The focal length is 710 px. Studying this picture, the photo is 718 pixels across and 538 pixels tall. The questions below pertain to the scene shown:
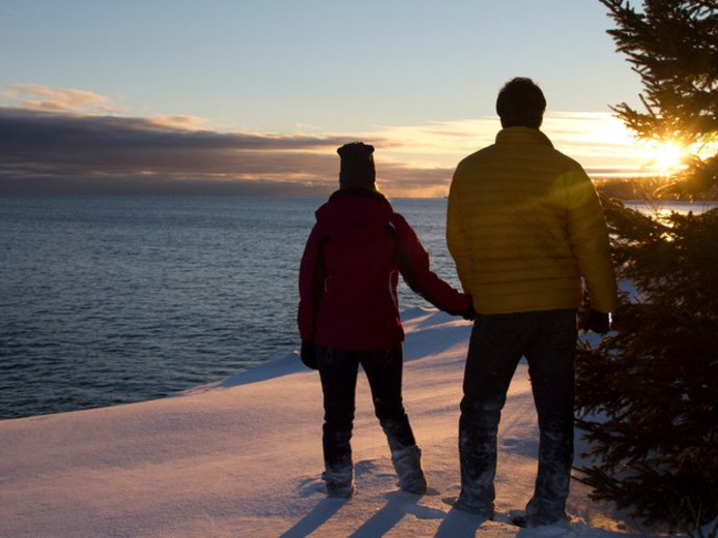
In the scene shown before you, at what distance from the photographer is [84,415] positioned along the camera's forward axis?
28.2 feet

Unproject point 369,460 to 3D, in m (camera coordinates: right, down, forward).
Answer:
(0.08, 1.45, 5.35)

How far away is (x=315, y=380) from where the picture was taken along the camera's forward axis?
11.5 meters

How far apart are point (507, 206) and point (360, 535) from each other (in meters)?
2.00

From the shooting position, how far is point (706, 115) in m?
4.68

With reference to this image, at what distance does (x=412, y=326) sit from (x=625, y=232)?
41.6 ft

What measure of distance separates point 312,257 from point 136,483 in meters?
2.41

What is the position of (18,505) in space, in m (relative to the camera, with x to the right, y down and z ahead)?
(-2.41, 1.67, 5.01)

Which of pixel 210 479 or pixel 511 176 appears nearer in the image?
pixel 511 176

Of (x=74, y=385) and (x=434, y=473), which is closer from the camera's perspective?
(x=434, y=473)

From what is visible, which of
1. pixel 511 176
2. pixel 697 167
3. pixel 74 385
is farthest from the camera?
pixel 74 385

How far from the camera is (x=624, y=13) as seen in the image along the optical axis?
4820 millimetres

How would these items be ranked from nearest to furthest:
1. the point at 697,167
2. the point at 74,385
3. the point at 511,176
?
1. the point at 511,176
2. the point at 697,167
3. the point at 74,385

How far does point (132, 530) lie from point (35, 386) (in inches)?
672

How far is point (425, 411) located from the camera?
25.7ft

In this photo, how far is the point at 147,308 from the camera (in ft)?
111

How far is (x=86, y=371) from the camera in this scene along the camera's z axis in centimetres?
2115

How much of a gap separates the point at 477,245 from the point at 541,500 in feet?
4.93

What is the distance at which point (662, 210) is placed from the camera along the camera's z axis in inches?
182

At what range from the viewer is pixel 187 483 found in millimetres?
5251

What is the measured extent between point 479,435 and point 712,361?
1.56 m

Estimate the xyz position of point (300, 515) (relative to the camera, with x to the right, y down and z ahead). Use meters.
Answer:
(-0.35, 1.49, 4.28)

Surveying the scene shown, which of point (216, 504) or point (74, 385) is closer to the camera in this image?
point (216, 504)
